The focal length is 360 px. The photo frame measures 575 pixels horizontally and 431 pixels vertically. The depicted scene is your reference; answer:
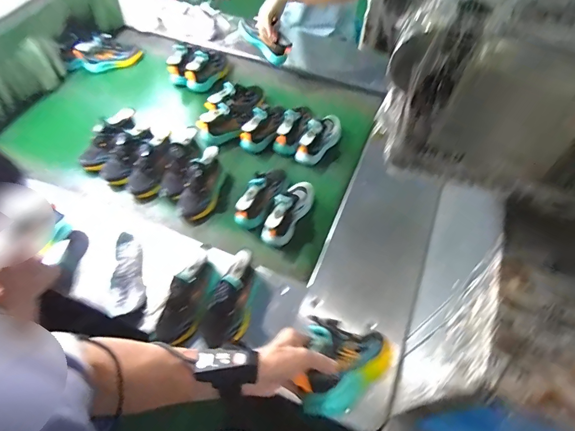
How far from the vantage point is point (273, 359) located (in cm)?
45.1

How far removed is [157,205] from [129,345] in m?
0.679

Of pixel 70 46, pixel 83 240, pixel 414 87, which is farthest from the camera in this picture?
pixel 70 46

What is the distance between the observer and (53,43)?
1.180 meters

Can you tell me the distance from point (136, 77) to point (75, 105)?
245mm

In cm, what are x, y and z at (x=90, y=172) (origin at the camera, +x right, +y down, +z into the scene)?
(-57.1, -12.5, 104.7)

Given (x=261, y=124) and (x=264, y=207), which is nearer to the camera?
(x=264, y=207)

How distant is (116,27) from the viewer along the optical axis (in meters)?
1.366

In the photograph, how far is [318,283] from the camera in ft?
2.880

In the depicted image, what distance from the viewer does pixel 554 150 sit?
1.348ft

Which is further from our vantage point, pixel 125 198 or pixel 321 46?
pixel 321 46

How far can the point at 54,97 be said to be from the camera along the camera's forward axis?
1295 millimetres

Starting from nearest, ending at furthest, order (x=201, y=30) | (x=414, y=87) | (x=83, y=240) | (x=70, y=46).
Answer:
(x=414, y=87), (x=83, y=240), (x=70, y=46), (x=201, y=30)

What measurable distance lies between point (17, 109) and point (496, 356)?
1.520 metres

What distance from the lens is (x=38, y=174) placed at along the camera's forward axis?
1.054 m

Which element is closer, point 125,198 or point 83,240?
point 83,240

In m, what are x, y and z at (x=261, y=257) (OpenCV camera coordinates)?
(-0.067, 0.109, 0.939)

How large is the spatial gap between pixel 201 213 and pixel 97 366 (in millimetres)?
660

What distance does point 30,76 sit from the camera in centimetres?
117.6

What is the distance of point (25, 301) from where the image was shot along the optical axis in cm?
69.2

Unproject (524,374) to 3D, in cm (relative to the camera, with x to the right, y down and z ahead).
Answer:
(24.7, 16.6, 37.7)

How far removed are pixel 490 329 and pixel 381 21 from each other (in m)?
0.382

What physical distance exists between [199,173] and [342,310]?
51.2cm
